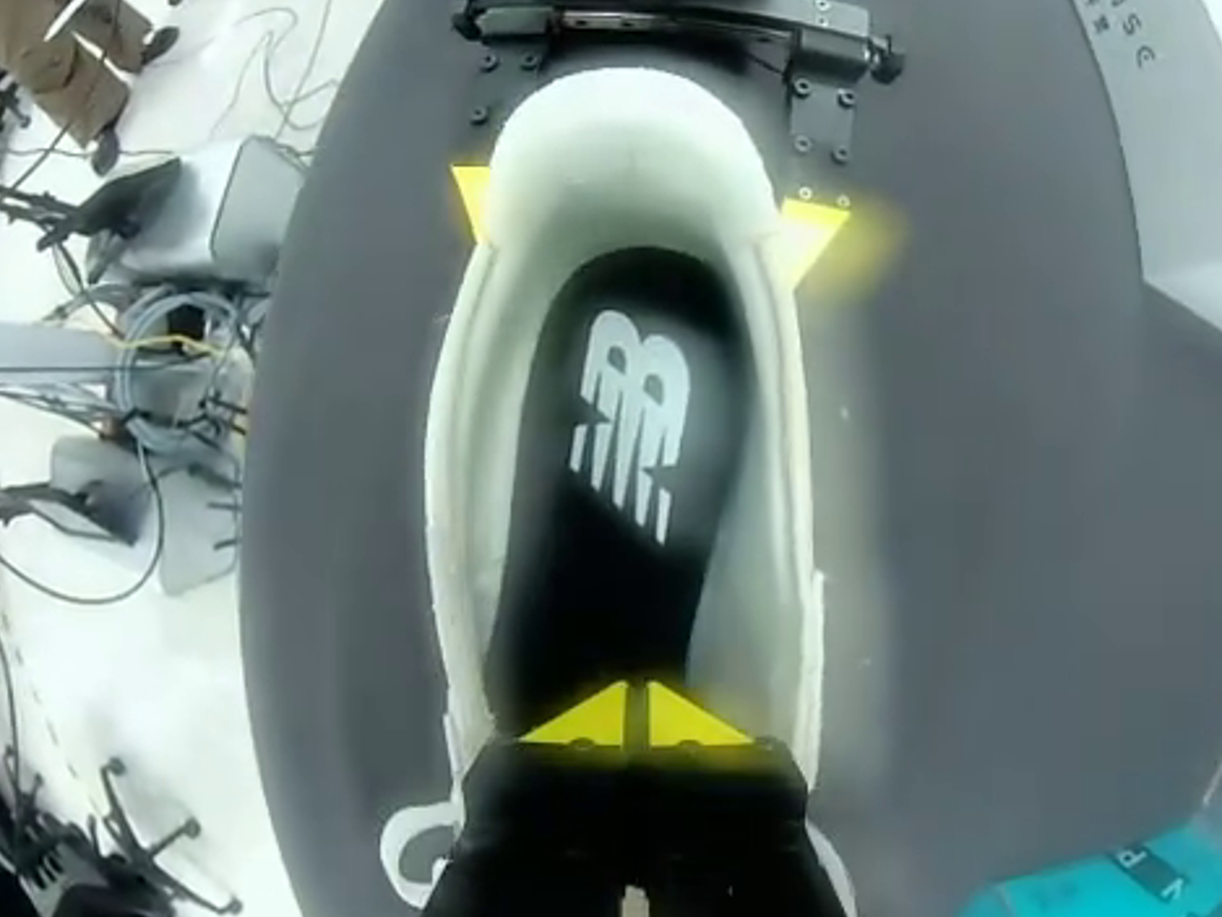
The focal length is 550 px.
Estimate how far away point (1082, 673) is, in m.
0.200
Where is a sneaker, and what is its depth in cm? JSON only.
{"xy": [618, 454], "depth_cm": 14.5}
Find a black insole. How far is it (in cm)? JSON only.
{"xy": [637, 402], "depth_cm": 14.4}
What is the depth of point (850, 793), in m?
0.202
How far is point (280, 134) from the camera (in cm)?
85.1
